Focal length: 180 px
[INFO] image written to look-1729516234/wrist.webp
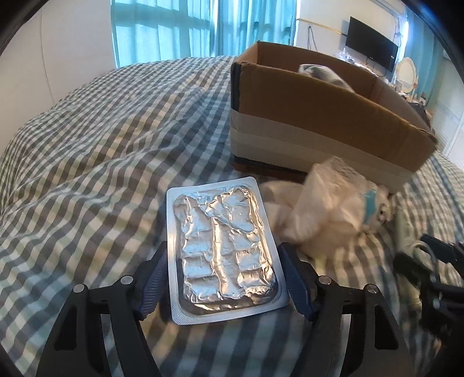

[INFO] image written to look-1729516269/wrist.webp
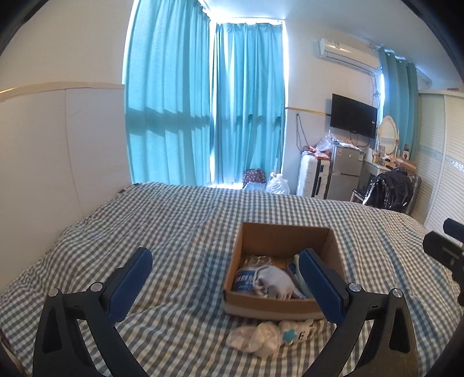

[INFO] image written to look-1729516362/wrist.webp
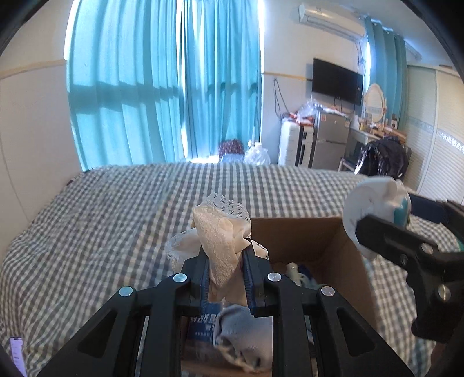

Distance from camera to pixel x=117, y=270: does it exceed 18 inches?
No
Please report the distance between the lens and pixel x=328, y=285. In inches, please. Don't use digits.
Nine inches
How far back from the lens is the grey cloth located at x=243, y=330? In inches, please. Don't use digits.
Five inches
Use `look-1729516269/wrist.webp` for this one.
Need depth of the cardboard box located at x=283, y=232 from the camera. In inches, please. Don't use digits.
Fifteen inches
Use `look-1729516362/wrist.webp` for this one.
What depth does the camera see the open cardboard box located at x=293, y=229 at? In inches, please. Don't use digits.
Nine inches
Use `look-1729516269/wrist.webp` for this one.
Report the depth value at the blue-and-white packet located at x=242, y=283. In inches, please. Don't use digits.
Twelve inches
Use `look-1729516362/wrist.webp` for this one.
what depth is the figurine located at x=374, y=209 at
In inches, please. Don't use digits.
Three inches
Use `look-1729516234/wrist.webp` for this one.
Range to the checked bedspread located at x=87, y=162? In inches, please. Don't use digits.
Six inches
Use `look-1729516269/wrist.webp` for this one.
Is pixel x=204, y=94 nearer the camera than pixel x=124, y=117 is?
No
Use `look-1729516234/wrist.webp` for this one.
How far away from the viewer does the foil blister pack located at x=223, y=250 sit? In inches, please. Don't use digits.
Four inches
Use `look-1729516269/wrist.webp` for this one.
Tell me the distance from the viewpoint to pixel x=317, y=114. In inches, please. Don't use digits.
Seventy-two inches
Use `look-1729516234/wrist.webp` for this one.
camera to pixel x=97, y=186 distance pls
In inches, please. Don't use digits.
Six inches
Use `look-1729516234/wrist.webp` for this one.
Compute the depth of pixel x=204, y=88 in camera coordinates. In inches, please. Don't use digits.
Eleven inches
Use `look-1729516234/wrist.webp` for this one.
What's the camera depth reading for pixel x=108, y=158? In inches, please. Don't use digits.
Seven inches
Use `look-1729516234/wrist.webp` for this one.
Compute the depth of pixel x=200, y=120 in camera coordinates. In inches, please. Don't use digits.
Eight inches
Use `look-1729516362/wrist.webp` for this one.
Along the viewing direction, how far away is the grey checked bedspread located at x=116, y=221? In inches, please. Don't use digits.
Fourteen inches
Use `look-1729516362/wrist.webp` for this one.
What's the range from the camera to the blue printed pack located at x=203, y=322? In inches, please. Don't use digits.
Seven inches
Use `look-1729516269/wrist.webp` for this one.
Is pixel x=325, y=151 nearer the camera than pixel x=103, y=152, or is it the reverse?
Pixel x=103, y=152
